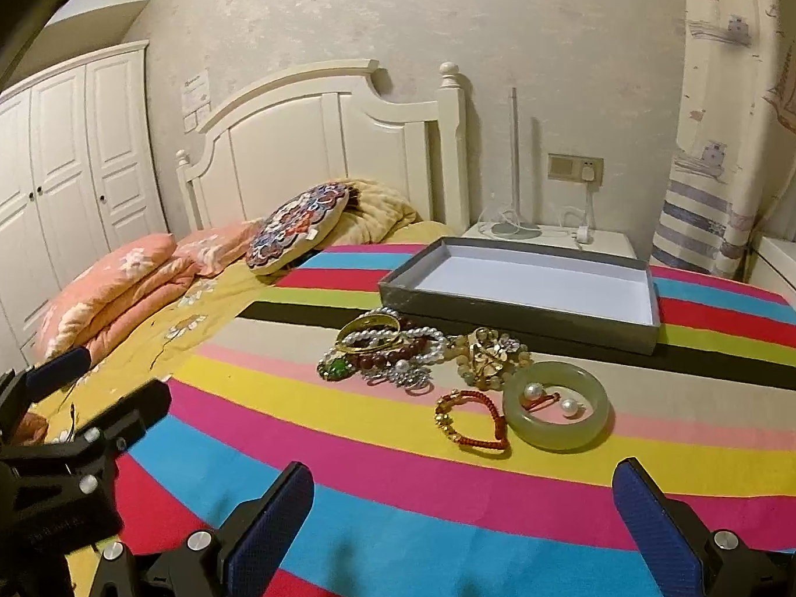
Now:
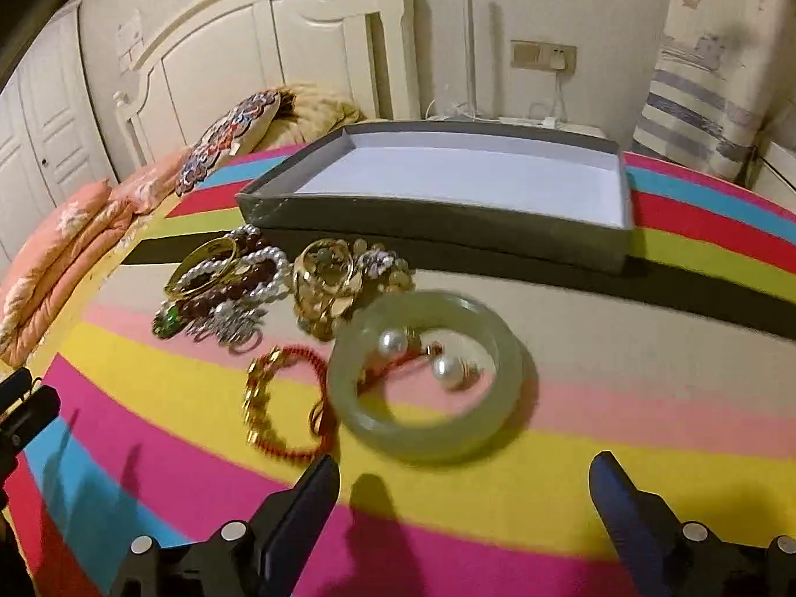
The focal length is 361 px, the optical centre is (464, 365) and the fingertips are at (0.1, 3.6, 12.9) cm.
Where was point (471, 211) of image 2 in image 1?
[559, 315]
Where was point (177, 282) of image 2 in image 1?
[342, 341]
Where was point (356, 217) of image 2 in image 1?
[473, 312]
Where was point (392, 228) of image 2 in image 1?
[501, 323]
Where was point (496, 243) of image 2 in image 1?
[572, 336]
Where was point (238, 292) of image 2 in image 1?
[409, 355]
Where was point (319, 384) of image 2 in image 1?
[491, 412]
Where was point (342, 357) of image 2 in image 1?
[510, 397]
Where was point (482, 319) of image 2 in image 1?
[587, 379]
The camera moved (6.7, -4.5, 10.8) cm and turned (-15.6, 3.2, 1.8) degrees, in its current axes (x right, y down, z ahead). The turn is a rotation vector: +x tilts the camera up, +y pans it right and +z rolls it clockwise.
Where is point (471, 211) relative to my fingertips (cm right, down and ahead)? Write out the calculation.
Same point in image 1: (559, 315)
Lens distortion: too large to triangulate
Depth by eye ≈ 18.3 cm
Right of the camera ≈ 0.4 cm
Down from the camera ≈ -8.4 cm
Offset = (right, down, depth) − fingertips = (0.4, -8.4, 18.3) − (0.1, 3.6, 12.9) = (0.3, -12.0, 5.4) cm
Would closing now pinch that exact spot? no
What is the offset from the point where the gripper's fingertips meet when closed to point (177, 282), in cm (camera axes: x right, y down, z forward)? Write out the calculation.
Same point in image 1: (342, 341)
Lens distortion: too large to triangulate
Depth by eye ≈ 18.8 cm
Right of the camera ≈ -20.0 cm
Down from the camera ≈ -5.9 cm
Offset = (right, down, depth) − fingertips = (-20.0, -5.9, 18.8) − (0.1, 3.6, 12.9) = (-20.1, -9.5, 5.9) cm
Would closing now pinch that exact spot? no
